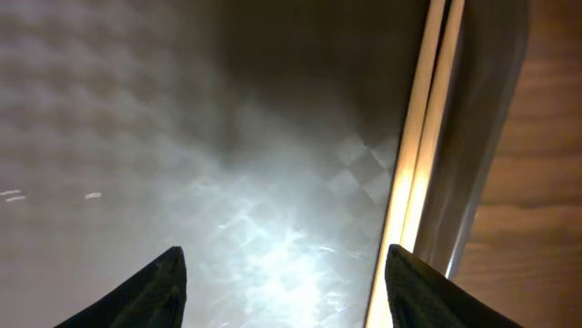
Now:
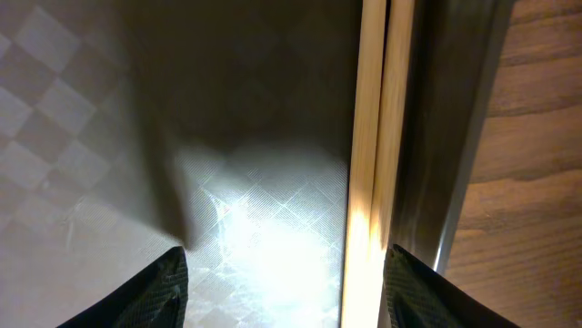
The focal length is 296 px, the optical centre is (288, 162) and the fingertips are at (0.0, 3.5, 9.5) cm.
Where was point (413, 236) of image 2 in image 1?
[434, 243]
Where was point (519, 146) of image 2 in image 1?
[522, 181]
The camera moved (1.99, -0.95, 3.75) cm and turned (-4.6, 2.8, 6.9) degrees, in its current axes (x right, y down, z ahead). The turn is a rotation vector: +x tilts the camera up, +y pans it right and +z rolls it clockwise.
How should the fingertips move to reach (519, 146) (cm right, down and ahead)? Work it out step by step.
Same point in image 1: (522, 181)
Lens distortion: small
With the camera's turn undone = (522, 181) rotated by (4.6, -2.8, -6.9) degrees = (499, 131)
Disparity in x = 499 - 519 = -20 px
Pixels from centre = 499 - 288 = 211 px
Depth = (focal length * move right - pixels from centre * move ahead) / disparity = (296 * 1.99 - 211 * 3.75) / (-20) = (589.04 - 791.25) / (-20) = -202.21 / (-20) = 10.1 cm
Right of the camera = (x - centre x) * depth / focal length = (519 - 288) * 10.1 / 296 = 7.9 cm
Down from the camera = (y - centre y) * depth / focal length = (146 - 162) * 10.1 / 296 = -0.5 cm
Offset = (right, down, depth) - fingertips = (7.9, -0.5, 10.1) - (0.0, 3.5, 9.5) = (7.9, -4.0, 0.6) cm
Would closing now pinch that exact spot? no
